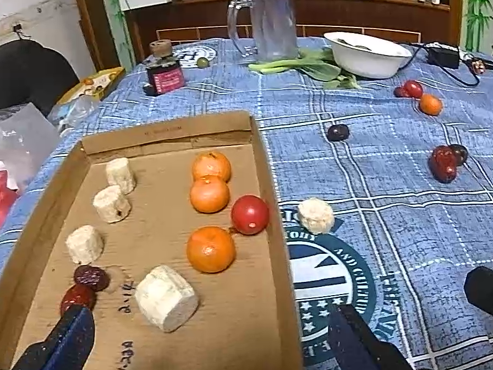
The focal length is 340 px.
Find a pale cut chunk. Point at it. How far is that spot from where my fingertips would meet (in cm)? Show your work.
Where the fingertips would meet: at (211, 303), depth: about 13.1 cm
Pale cut chunk: at (167, 299), depth: about 19.8 cm
Ahead = object depth - fingertip depth = 19.8 - 13.1 = 6.7 cm
Right of the fingertips: about -2.6 cm
Down from the fingertips: about 1.6 cm
Total distance = sqrt(ahead^2 + right^2 + down^2) = sqrt(6.7^2 + (-2.6)^2 + 1.6^2) = 7.4 cm
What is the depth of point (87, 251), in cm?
25.9
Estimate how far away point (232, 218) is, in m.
0.26
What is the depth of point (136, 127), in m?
0.37
